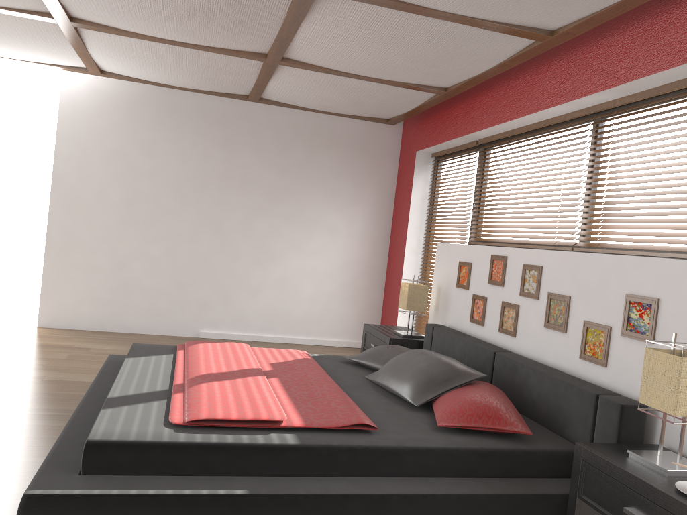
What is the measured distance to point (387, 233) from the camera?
21.2ft

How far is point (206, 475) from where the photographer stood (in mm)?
2238

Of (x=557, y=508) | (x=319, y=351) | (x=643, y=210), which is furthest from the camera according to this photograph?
(x=319, y=351)

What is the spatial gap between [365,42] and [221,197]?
112 inches

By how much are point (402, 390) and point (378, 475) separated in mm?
777

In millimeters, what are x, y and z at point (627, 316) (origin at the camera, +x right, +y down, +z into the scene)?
(1322, 273, 2768)

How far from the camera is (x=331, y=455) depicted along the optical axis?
7.72 feet

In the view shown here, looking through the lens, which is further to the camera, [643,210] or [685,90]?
[643,210]

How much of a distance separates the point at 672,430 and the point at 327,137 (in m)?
4.51

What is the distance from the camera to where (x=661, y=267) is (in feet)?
8.58

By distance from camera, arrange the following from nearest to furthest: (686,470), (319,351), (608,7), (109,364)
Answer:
(686,470) → (608,7) → (109,364) → (319,351)

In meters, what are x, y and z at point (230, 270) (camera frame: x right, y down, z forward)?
(-1.15, 0.13, 6.05)

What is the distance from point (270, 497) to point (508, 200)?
318 cm

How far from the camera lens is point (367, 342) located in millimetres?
5123

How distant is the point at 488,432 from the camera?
2.76 m

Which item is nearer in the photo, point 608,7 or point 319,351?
point 608,7

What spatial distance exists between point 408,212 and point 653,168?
3.08 m

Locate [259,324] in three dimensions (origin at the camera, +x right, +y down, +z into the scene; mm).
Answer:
(-864, 690, 6151)

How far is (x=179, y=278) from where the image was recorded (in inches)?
233

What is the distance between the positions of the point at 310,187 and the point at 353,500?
14.2 feet

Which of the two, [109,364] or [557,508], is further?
[109,364]

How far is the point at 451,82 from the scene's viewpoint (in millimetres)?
4378

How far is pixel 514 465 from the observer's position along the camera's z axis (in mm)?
2562
